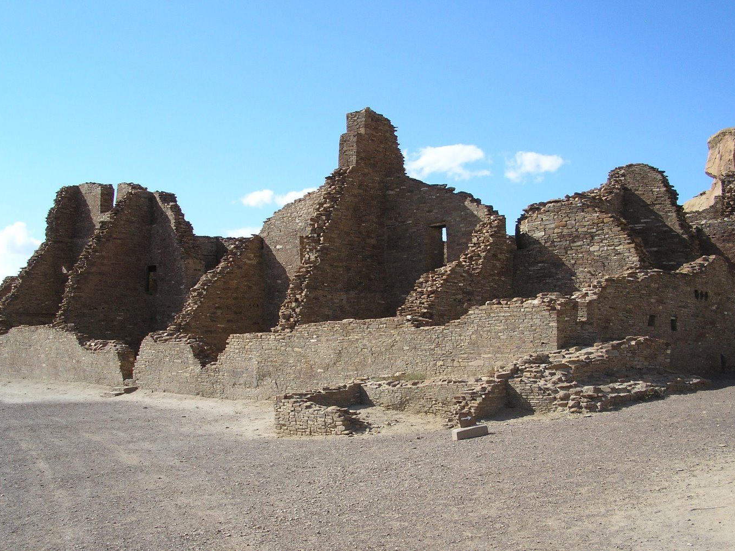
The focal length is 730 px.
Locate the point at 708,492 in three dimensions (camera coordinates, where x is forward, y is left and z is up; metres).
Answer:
(6.19, -2.87, -1.83)

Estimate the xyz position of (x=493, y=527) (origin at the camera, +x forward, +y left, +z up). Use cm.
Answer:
(609, -104, -209)

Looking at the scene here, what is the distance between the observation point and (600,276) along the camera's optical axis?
614 inches

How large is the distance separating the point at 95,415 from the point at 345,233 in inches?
306

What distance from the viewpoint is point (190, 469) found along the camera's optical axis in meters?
9.37

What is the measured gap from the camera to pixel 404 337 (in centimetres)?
1399

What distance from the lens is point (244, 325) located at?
850 inches

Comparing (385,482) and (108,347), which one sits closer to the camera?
(385,482)

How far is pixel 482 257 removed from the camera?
1601cm

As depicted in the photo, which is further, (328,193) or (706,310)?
(328,193)

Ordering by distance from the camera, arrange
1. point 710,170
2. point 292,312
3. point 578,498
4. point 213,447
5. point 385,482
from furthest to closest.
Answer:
point 710,170 > point 292,312 > point 213,447 > point 385,482 > point 578,498

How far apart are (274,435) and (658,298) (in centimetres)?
774

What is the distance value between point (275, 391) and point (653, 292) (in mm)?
8020

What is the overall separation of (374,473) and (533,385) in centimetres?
372

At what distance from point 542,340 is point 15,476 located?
8.10 meters

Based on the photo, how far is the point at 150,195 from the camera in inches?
1057

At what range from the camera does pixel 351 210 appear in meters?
19.7

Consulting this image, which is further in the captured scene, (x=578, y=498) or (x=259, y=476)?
(x=259, y=476)

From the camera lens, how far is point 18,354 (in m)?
24.2

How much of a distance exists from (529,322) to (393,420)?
2.88m

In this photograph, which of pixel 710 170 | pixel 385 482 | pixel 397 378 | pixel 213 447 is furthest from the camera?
pixel 710 170

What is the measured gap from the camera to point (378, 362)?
47.1 feet

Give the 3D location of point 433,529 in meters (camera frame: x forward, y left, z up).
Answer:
(6.21, -0.56, -2.15)
